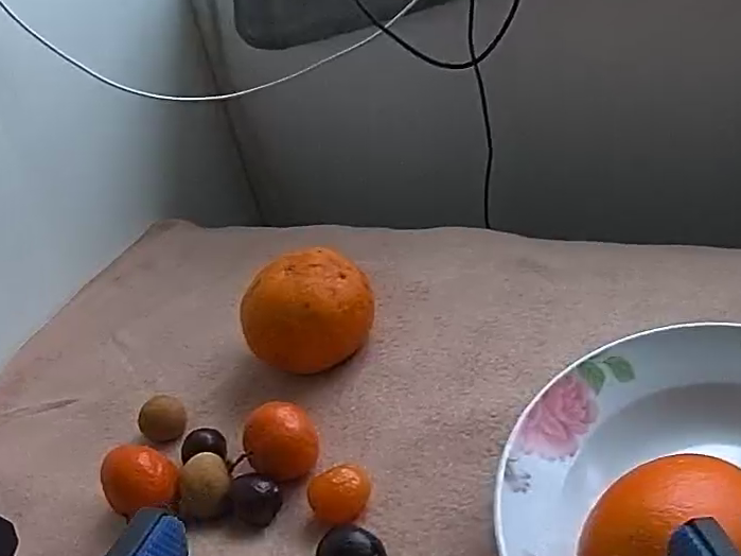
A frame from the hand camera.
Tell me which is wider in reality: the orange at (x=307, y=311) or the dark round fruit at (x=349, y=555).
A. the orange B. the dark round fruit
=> A
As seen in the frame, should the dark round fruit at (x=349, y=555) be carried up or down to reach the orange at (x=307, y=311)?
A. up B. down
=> A
